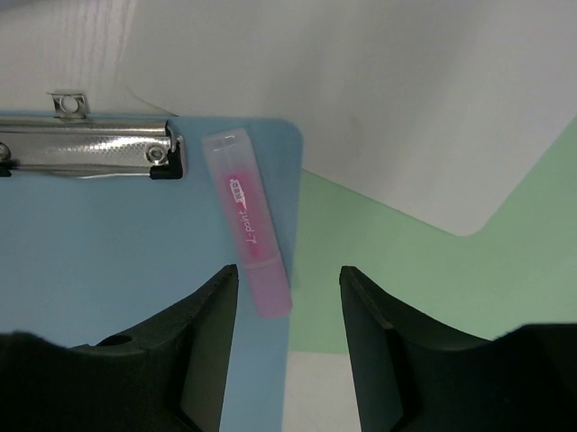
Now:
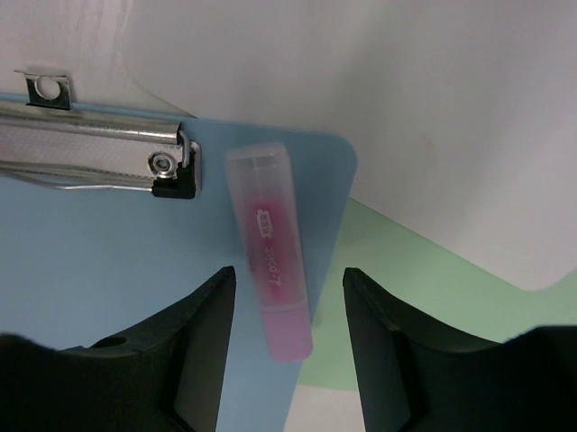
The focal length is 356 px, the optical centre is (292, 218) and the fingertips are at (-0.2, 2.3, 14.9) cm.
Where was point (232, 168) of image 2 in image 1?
[208, 149]
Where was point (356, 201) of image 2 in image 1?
[307, 171]
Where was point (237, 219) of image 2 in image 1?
[216, 191]
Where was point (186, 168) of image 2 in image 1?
[174, 153]
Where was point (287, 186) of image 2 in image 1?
[250, 159]
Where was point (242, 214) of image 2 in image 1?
[219, 185]
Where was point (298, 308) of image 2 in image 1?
[274, 263]
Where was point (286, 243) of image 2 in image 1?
[257, 207]
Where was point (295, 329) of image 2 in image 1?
[274, 284]
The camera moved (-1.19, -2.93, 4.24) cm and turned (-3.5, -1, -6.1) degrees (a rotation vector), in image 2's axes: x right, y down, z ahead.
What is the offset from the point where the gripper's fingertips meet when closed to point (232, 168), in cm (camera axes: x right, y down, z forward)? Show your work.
In image 1: (208, 149)
Lens distortion: small
Corrected for the turn = (208, 149) rotated by (3.5, 1, 6.1) degrees = (222, 118)
Disparity in y = 118 − 168 = -50 px
Pixels from centre = 118 − 218 = -100 px
Depth = (focal length × move down − pixels from centre × move ahead) / disparity = (356 × (-2.93) − (-100) × 4.24) / (-50) = (-1043.08 − (-424)) / (-50) = -619.08 / (-50) = 12.4 cm
Right of the camera = (x − centre x) × depth / focal length = (232 − 292) × 12.4 / 356 = -2.1 cm
Down from the camera = (y − centre y) × depth / focal length = (168 − 218) × 12.4 / 356 = -1.7 cm
Offset = (right, down, depth) − fingertips = (-2.1, -1.7, 12.4) − (-0.2, 2.3, 14.9) = (-1.9, -4.0, -2.5) cm
Is that point where the fingertips would close? no
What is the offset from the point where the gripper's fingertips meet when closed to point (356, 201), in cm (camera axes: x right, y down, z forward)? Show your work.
In image 1: (307, 171)
Lens distortion: small
Corrected for the turn = (307, 171) rotated by (3.5, 1, 6.1) degrees = (320, 151)
Disparity in y = 151 − 201 = -50 px
Pixels from centre = 151 − 218 = -67 px
Depth = (focal length × move down − pixels from centre × move ahead) / disparity = (356 × (-2.93) − (-67) × 4.24) / (-50) = (-1043.08 − (-284.08)) / (-50) = -759 / (-50) = 15.2 cm
Right of the camera = (x − centre x) × depth / focal length = (356 − 292) × 15.2 / 356 = 2.7 cm
Down from the camera = (y − centre y) × depth / focal length = (201 − 218) × 15.2 / 356 = -0.7 cm
Offset = (right, down, depth) − fingertips = (2.7, -0.7, 15.2) − (-0.2, 2.3, 14.9) = (2.9, -3.0, 0.3) cm
Is that point where the fingertips would close? no
